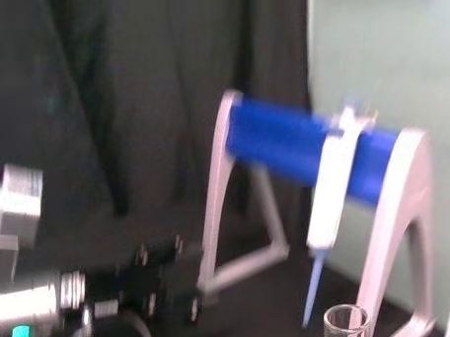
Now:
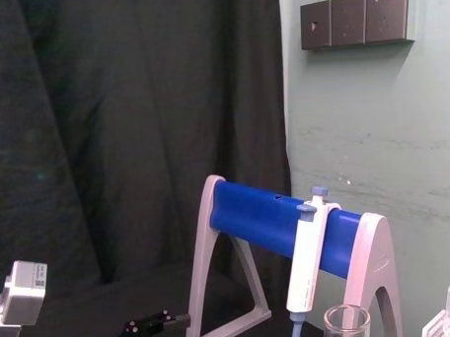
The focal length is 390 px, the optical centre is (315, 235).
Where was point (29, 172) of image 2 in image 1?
[33, 92]
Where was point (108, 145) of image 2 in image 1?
[117, 66]
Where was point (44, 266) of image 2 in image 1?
[40, 174]
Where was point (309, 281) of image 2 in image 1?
[335, 210]
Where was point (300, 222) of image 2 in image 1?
[326, 144]
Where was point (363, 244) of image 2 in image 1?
[399, 168]
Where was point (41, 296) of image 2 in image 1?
[37, 213]
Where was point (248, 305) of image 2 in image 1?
[265, 241]
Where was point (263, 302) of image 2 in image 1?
[282, 236]
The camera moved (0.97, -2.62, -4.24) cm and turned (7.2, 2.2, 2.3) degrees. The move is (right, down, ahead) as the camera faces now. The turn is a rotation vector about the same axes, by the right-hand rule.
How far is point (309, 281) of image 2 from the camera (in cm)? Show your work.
Same point in image 1: (335, 210)
Lens distortion: small
Without the rotation = (335, 210) rotated by (-7.2, -2.2, -2.3) degrees = (320, 259)
Shift in y = 259 - 281 = -22 px
Pixels from centre = 259 - 235 = 24 px
Depth = (focal length * move down - pixels from centre * move ahead) / shift = (390 * (-2.62) - 24 * (-4.24)) / (-22) = (-1021.8 - (-101.76)) / (-22) = -920.04 / (-22) = 41.8 cm
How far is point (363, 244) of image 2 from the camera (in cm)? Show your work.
Same point in image 1: (399, 168)
Lens distortion: small
Without the rotation = (399, 168) rotated by (-7.2, -2.2, -2.3) degrees = (381, 215)
Shift in y = 215 - 244 = -29 px
Pixels from centre = 215 - 235 = -20 px
Depth = (focal length * move down - pixels from centre * move ahead) / shift = (390 * (-2.62) - (-20) * (-4.24)) / (-29) = (-1021.8 - 84.8) / (-29) = -1106.6 / (-29) = 38.2 cm
